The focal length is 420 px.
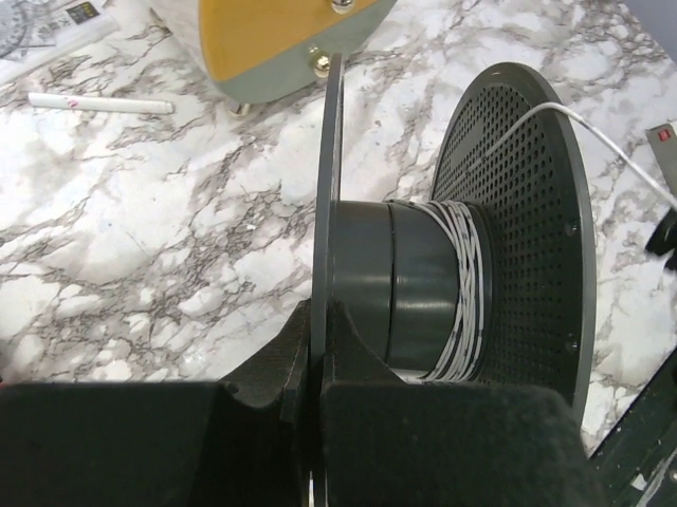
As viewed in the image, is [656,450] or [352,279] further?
[656,450]

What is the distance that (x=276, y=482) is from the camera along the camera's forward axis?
0.06 meters

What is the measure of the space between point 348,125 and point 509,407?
0.45 metres

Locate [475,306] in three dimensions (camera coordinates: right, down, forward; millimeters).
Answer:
(51, 18, 158)

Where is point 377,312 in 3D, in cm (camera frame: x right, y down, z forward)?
(1.3, 2.0, 15.8)

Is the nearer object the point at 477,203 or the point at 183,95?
the point at 477,203

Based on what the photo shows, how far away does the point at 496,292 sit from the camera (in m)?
0.15

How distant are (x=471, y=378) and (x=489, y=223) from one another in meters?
0.06

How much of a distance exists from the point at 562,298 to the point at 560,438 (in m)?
0.09

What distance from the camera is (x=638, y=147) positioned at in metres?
0.55

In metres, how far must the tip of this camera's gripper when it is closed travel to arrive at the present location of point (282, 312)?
0.25

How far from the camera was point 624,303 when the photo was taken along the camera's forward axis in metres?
0.48

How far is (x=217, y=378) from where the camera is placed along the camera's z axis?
365mm

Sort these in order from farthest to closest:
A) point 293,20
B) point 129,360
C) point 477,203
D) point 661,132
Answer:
point 661,132 → point 129,360 → point 293,20 → point 477,203

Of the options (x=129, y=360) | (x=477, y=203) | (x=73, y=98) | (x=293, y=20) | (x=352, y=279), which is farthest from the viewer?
(x=73, y=98)

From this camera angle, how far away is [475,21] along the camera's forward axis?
53.2cm

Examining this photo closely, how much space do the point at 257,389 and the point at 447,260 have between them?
108mm

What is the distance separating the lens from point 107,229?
14.67 inches

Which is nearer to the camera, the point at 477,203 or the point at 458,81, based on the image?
the point at 477,203

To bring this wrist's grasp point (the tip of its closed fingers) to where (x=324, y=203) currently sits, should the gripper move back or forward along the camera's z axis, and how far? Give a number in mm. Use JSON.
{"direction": "back", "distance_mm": 42}

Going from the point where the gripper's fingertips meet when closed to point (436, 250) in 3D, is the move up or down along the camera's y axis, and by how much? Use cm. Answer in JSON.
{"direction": "up", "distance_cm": 2.2}

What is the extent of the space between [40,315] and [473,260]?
0.36 m

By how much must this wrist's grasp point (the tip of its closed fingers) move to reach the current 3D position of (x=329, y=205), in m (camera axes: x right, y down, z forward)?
(0.004, -0.033, -0.042)

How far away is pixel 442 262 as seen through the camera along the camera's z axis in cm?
16.2

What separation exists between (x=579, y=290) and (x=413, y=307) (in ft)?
0.21

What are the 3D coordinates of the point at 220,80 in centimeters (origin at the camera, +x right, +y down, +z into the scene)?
(-9.6, -14.1, 32.6)

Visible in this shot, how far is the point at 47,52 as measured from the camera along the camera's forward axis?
0.40 metres
